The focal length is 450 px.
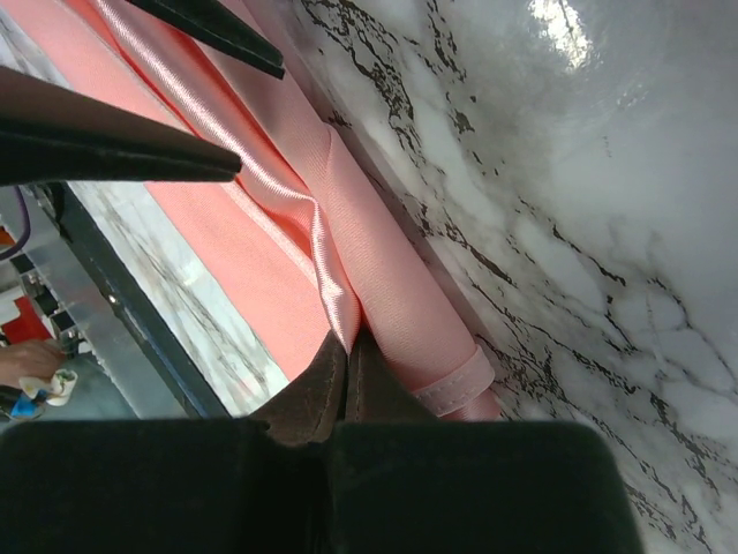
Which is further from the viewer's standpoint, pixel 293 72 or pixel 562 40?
pixel 293 72

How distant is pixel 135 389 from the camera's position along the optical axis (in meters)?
0.652

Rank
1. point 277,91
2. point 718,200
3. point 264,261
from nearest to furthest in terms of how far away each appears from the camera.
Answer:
point 718,200 < point 277,91 < point 264,261

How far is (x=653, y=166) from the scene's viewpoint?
2.83 inches

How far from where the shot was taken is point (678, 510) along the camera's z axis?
10.3 cm

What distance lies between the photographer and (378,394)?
0.090 meters

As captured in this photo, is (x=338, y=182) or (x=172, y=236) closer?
(x=338, y=182)

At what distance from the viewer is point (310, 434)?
68 millimetres

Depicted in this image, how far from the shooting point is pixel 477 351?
118mm

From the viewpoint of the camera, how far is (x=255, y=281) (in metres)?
0.154

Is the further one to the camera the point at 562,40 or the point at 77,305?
the point at 77,305

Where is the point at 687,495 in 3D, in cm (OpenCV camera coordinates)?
(7.0, 4.8, 9.9)

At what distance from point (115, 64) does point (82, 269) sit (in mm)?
405

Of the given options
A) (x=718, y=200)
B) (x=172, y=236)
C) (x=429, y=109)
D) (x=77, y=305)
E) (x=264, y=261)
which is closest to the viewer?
(x=718, y=200)

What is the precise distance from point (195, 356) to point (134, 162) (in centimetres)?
28.3

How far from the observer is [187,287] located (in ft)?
0.875

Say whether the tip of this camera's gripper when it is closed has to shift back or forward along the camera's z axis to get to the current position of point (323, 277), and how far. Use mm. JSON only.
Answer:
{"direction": "back", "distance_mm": 23}

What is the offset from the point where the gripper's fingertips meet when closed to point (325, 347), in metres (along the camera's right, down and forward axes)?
(-0.007, -0.001, -0.025)

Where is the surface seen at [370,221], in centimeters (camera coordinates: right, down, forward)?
(0.0, -1.5, 11.4)

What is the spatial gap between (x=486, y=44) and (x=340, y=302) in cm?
7.1

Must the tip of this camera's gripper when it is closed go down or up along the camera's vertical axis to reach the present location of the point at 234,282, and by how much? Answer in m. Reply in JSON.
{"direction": "up", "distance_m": 0.019}

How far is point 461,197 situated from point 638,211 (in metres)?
0.036

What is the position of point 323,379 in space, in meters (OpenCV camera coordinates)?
(-0.011, 0.022, 0.099)

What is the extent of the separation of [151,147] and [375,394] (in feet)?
0.205

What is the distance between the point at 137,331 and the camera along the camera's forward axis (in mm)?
418

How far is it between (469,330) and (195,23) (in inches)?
3.60

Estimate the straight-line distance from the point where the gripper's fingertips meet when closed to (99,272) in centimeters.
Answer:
36.1
